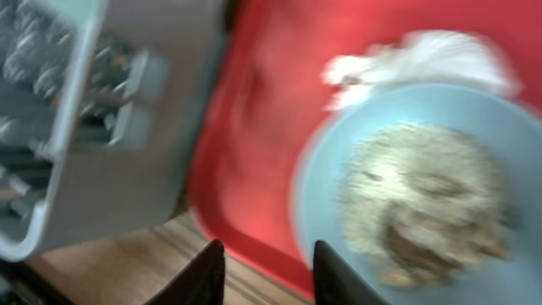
In the pointing direction, the distance still to close between the jaws and the white tissue at column 441, row 56 is 7.1 cm.
In the pointing direction, the distance still to close between the jaws and the pale blue bowl at column 449, row 106 is 7.4 cm.
The tool-frame vertical offset from the gripper line to the white tissue at column 441, row 56 comes out to 5.8 cm up.
The white tissue at column 441, row 56 is positioned to the gripper's right.
In the end effector frame, the vertical misalignment between the approach axis and the pale blue bowl at column 449, row 106 is 3.2 cm up.
With respect to the gripper tips, the lateral displacement of the pale blue bowl at column 449, row 106 is 9.8 cm to the right.
